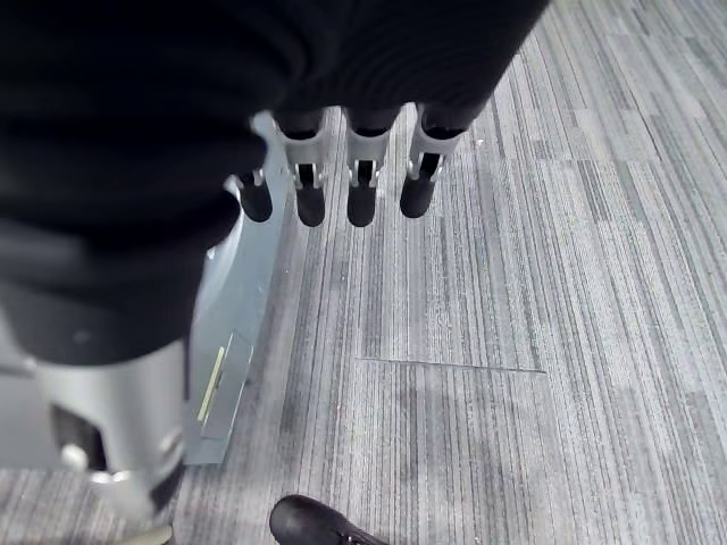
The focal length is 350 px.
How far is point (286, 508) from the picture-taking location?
1.355 feet

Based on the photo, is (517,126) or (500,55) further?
(517,126)

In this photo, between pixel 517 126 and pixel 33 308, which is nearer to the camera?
pixel 33 308

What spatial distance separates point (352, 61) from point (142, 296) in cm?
5.9

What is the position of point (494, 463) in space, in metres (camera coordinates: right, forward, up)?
(0.181, 0.464, -0.222)

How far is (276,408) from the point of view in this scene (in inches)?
20.01

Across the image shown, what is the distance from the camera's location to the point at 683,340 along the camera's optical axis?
52.4 cm

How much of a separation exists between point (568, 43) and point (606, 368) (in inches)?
32.96

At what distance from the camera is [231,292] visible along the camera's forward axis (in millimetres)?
470

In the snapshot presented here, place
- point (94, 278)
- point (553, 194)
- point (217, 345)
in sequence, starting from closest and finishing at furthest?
1. point (94, 278)
2. point (217, 345)
3. point (553, 194)

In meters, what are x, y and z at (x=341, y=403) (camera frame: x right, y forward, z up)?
(-0.021, 0.507, -0.158)

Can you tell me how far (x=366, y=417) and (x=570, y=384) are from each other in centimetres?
29.2

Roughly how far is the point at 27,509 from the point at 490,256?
0.764m

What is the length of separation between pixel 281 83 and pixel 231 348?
45.9 cm

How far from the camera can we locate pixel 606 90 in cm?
79.7

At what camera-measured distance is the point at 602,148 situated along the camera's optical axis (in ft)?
2.337

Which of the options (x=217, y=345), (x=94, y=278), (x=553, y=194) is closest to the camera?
(x=94, y=278)

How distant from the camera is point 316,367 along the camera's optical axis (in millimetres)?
532

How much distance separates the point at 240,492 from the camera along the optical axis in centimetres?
46.4

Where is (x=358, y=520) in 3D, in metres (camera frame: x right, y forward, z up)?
(0.003, 0.446, -0.285)

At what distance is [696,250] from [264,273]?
72.0 centimetres

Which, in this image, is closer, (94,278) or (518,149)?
(94,278)

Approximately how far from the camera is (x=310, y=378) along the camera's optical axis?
52.5cm
